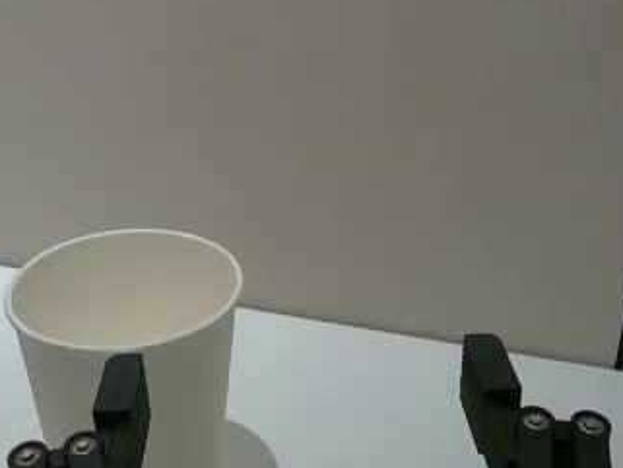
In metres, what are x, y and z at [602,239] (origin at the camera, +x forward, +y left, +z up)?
(0.398, -0.149, -0.002)

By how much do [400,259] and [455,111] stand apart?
0.092 metres

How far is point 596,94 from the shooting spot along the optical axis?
365 millimetres

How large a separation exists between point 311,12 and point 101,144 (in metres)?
0.157

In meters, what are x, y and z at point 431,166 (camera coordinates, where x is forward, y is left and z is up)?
(0.405, -0.063, 0.036)

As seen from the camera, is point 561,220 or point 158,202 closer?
point 561,220

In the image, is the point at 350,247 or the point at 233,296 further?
the point at 350,247

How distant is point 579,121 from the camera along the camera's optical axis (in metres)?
0.373

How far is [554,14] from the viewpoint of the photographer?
0.354 metres

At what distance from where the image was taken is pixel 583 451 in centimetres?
13.8

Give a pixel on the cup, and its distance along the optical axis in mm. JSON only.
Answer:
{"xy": [183, 426], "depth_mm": 278}

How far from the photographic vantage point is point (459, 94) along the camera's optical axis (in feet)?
1.257

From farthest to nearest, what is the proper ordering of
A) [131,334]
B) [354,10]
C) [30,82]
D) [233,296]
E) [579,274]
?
[30,82] > [579,274] > [354,10] > [131,334] > [233,296]

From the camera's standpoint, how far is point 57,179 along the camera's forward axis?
47.5 centimetres

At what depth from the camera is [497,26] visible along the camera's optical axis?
363mm

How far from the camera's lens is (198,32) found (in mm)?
405

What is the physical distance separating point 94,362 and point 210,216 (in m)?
0.217

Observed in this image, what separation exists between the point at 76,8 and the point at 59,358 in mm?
244
